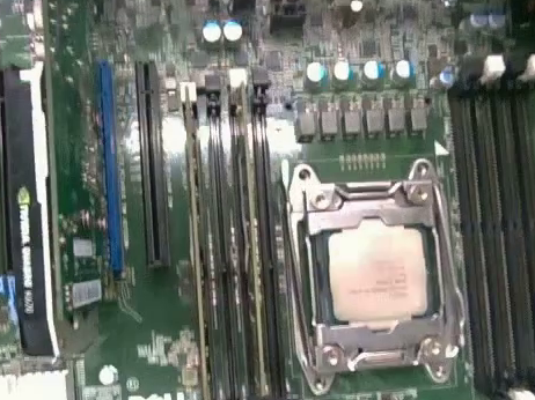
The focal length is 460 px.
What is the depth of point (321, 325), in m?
0.201
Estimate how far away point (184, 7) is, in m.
0.209
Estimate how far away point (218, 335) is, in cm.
20.1
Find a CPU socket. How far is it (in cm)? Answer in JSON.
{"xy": [374, 291], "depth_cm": 20.1}
